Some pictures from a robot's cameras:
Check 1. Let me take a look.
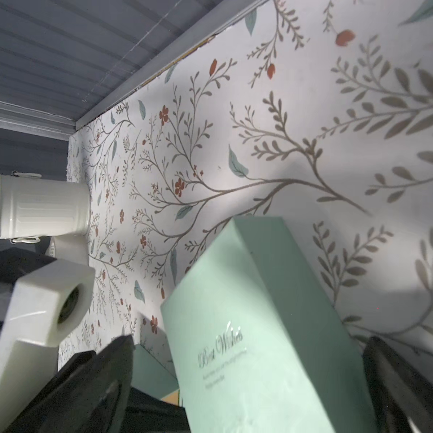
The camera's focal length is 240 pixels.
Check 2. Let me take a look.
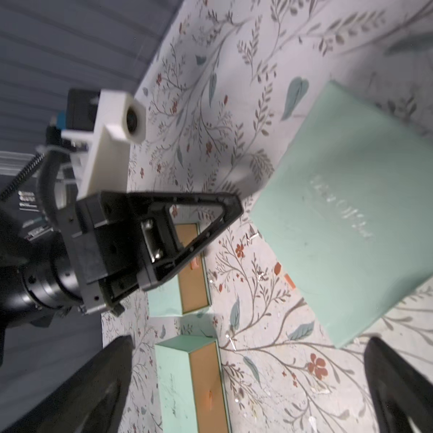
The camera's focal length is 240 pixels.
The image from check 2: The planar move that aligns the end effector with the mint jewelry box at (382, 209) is 5.4 centimetres to the right and 4.4 centimetres up.
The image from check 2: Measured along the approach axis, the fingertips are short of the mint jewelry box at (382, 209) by 2.9 centimetres.
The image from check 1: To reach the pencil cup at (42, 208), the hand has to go left.
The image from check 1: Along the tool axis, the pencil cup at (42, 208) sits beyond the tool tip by 27.4 centimetres.
